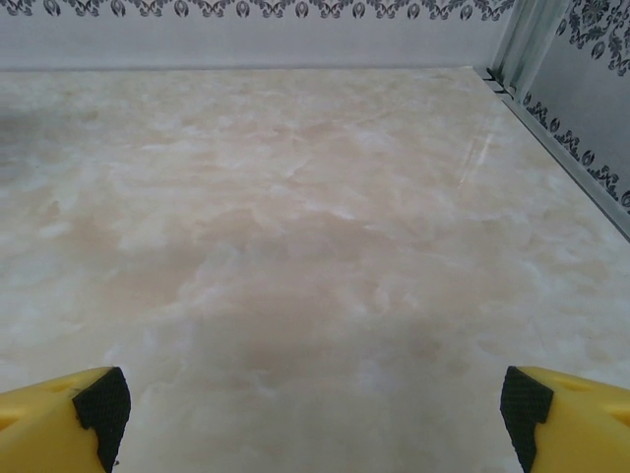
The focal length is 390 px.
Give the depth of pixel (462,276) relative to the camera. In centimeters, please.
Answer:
22.4 cm.
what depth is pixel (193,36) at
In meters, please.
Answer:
0.399 m.
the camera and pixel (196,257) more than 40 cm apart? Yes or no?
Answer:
No.
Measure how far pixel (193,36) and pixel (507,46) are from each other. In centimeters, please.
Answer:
35.4 cm.
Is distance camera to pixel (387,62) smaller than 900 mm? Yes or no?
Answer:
Yes.
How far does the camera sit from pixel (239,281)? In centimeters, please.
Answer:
21.3 cm.
